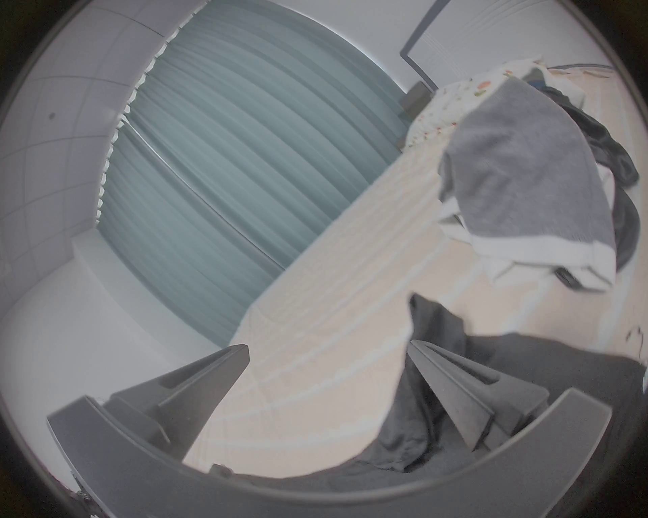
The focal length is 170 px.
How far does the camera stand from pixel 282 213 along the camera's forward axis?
4.252ft

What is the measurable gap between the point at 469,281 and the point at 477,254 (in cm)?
3.6

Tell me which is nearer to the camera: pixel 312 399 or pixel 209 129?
pixel 312 399

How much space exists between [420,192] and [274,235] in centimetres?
116.0

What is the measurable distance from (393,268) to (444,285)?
114 millimetres

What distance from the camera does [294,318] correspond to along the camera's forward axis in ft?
1.64

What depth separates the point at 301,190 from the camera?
1.23 meters

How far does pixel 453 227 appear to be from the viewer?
228mm

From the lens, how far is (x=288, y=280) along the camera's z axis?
3.030ft

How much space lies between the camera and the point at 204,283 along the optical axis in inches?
61.41

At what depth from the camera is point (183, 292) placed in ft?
5.29

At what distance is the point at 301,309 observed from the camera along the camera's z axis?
505 millimetres

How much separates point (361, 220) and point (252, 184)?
968 millimetres

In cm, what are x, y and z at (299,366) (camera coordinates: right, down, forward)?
(-4.7, 20.7, 30.8)

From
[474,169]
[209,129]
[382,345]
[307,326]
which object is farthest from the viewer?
[209,129]

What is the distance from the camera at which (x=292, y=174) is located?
1.18 metres

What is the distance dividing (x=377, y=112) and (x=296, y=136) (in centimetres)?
62.8

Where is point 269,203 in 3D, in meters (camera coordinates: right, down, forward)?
(-0.409, -0.426, 1.260)

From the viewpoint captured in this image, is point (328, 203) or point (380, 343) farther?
point (328, 203)

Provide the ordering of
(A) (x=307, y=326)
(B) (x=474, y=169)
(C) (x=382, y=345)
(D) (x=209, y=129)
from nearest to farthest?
(B) (x=474, y=169)
(C) (x=382, y=345)
(A) (x=307, y=326)
(D) (x=209, y=129)

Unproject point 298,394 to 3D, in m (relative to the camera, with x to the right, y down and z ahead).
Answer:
(-0.043, 0.228, 0.251)

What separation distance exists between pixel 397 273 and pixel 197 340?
2.59 meters
